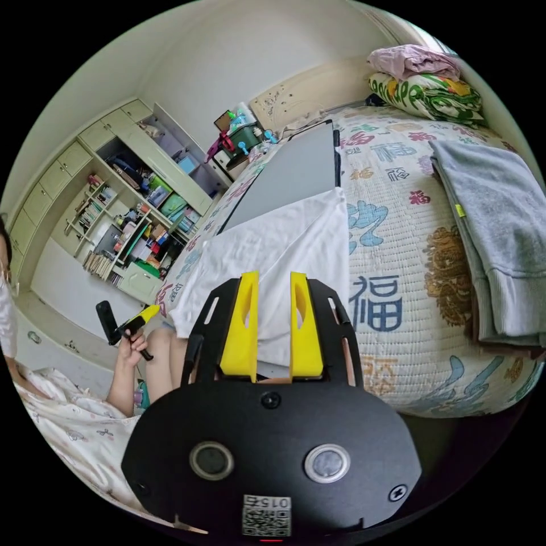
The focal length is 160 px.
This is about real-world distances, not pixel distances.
Between pixel (388, 259) and pixel (244, 230), the distance is 0.45 metres.
The vector from pixel (139, 215) to pixel (151, 219) has a length of 0.25 metres.
Of the pair pixel (244, 230) and pixel (151, 219), the one farther out is pixel (151, 219).
Measured point to point, pixel (198, 181) and pixel (170, 180) are 0.79 metres apart.
